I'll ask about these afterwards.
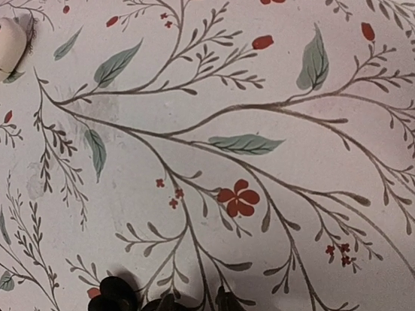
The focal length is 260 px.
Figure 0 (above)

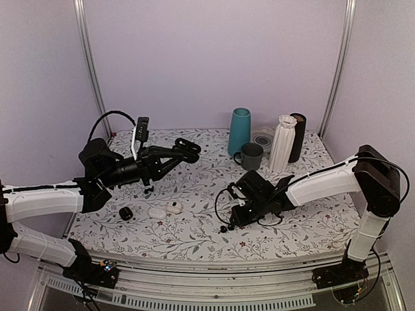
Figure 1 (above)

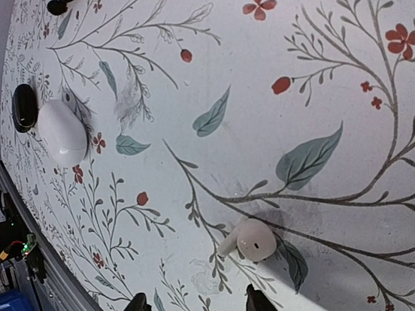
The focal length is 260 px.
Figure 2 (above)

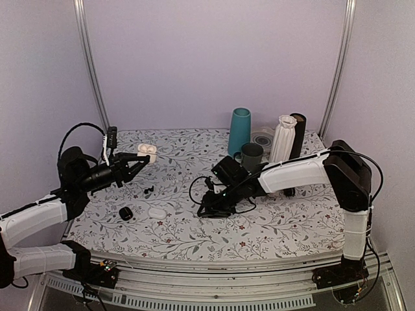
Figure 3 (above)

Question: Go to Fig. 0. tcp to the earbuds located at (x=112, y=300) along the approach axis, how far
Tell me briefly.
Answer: 0.9 centimeters more.

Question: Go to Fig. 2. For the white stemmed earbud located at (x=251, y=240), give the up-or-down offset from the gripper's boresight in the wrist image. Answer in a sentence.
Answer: I'd say 2.1 centimeters up.

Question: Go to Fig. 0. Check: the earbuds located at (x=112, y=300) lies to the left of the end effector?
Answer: yes

